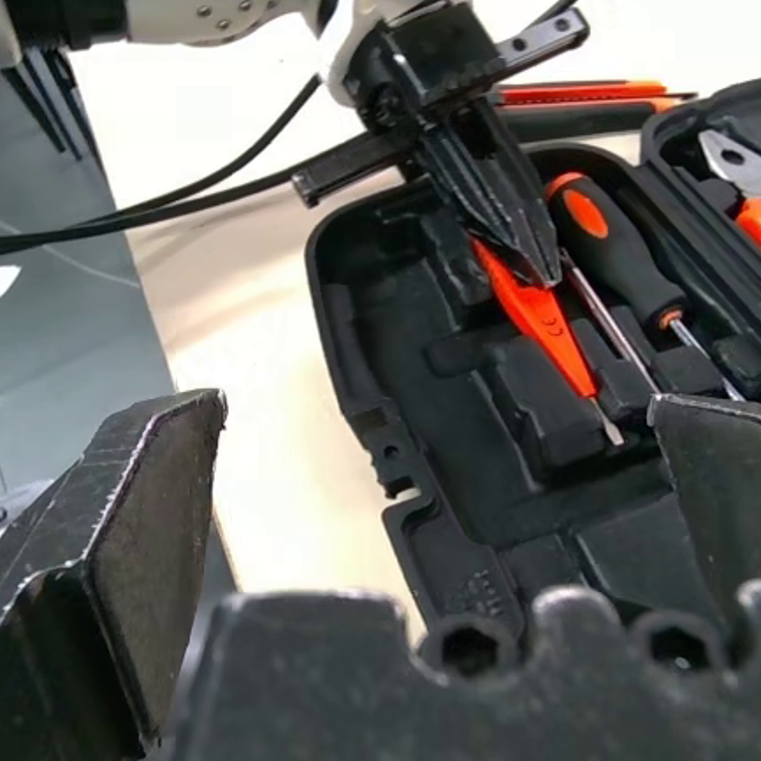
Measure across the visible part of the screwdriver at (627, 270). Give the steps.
Real span ≈ 2.0 cm
Endpoints: (608, 289), (649, 252)
Span in the image = √((649 - 608)² + (289 - 252)²) = 55 px
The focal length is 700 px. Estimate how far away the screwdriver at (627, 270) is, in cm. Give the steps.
Depth = focal length × real span / span in the image = 700 × 2.0 / 55 = 25.5 cm
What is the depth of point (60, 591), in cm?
5.8
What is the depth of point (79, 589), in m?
0.058
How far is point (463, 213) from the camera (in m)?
0.259
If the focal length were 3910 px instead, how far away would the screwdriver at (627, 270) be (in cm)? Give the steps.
Depth = focal length × real span / span in the image = 3910 × 2.0 / 55 = 142.2 cm
